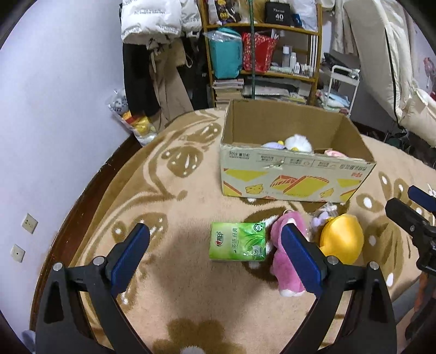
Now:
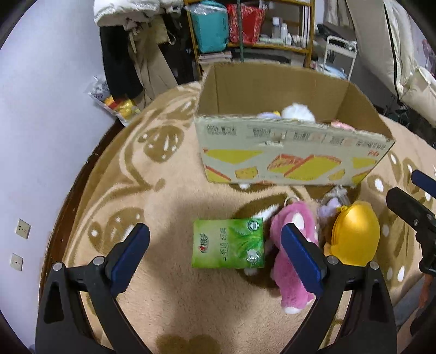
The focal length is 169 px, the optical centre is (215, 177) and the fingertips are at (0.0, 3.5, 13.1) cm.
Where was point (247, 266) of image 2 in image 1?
[252, 259]
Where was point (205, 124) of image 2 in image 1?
[228, 150]
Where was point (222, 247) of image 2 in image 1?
[234, 242]
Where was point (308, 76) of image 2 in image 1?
[309, 111]
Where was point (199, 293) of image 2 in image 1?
[211, 282]
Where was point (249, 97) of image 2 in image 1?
[259, 128]
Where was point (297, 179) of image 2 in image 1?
[294, 196]
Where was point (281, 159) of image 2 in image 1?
[281, 179]
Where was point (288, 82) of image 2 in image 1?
[291, 116]
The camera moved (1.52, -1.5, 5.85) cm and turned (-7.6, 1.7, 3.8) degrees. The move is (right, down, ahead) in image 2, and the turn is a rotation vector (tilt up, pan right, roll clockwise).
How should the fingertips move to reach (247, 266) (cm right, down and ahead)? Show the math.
In image 1: (252, 259)
Lens distortion: noticeable, but triangulation still works here
Without the rotation = (252, 259) rotated by (7.6, -1.7, -3.8) degrees = (249, 230)
Shift in y = 230 - 266 = -36 px
Pixels from centre = 230 - 177 = 53 px
Depth = (focal length * move down - pixels from centre * move ahead) / shift = (169 * (-1.5) - 53 * 5.85) / (-36) = (-253.5 - 310.05) / (-36) = -563.55 / (-36) = 15.7 cm
Right of the camera: about 3.4 cm
Down from the camera: about 9.4 cm
Offset = (right, down, depth) - fingertips = (3.4, 9.4, 15.7) - (0.0, 3.5, 13.1) = (3.4, 5.9, 2.6) cm
Between the fingers? no
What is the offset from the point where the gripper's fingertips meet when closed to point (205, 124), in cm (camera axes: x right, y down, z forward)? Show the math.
In image 1: (228, 150)
Lens distortion: small
Without the rotation = (228, 150) rotated by (7.6, -1.7, -3.8) degrees = (221, 126)
Shift in x = 221 - 205 = 16 px
Pixels from centre = 221 - 215 = 6 px
Depth = (focal length * move right - pixels from centre * move ahead) / shift = (169 * 1.52 - 6 * 5.85) / 16 = (256.88 - 35.1) / 16 = 221.78 / 16 = 13.9 cm
Right of the camera: about -0.8 cm
Down from the camera: about -4.6 cm
Offset = (right, down, depth) - fingertips = (-0.8, -4.6, 13.9) - (0.0, 3.5, 13.1) = (-0.8, -8.1, 0.8) cm
Between the fingers? no
